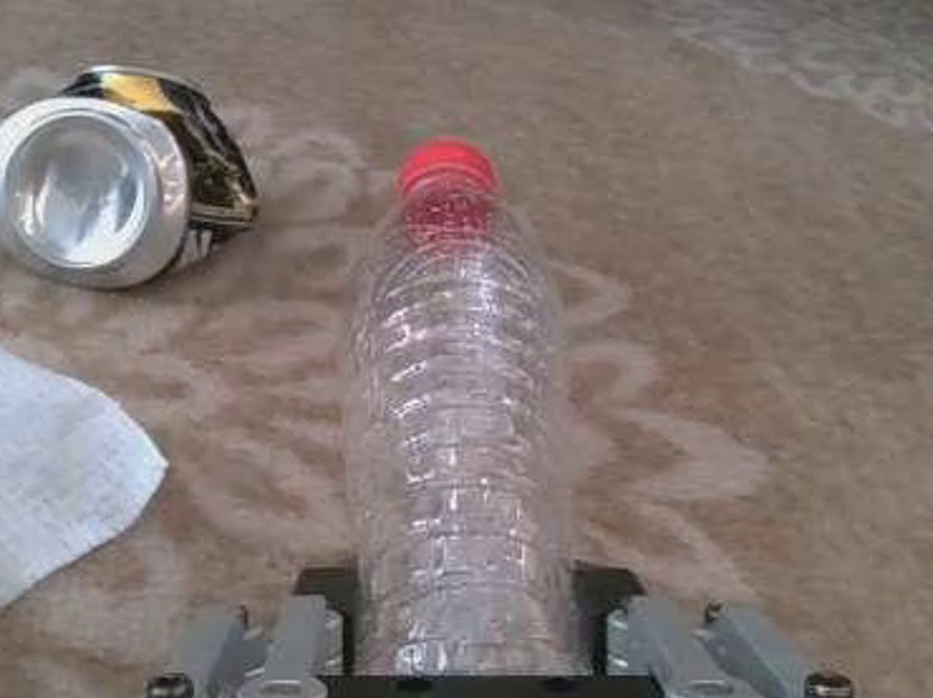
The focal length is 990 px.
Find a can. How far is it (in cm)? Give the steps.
Pixel: (114, 180)
Edges: (57, 96), (161, 272)
Apparent span = sqrt((161 - 57)**2 + (272 - 96)**2) = 204 px
Actual span ~ 6.4 cm
Distance from the camera = focal length * actual span / apparent span = 990 * 6.4 / 204 = 31.1 cm
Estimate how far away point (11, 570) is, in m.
0.218
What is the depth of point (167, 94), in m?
0.350
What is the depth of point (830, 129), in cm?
60.4
